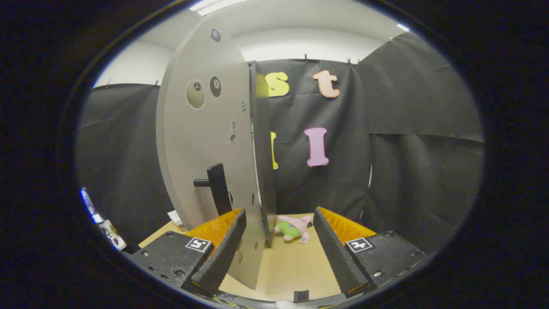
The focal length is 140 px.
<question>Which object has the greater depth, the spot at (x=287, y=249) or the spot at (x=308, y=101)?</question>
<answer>It would be the spot at (x=308, y=101).</answer>
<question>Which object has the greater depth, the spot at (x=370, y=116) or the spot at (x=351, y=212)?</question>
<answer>It would be the spot at (x=351, y=212).</answer>
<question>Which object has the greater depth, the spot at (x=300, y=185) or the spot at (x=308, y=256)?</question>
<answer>It would be the spot at (x=300, y=185).</answer>
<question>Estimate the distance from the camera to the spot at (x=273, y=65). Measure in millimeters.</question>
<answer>It's roughly 896 millimeters from the lens.</answer>
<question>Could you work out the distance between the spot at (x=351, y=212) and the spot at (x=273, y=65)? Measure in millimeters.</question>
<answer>Straight line: 1579 millimeters.</answer>
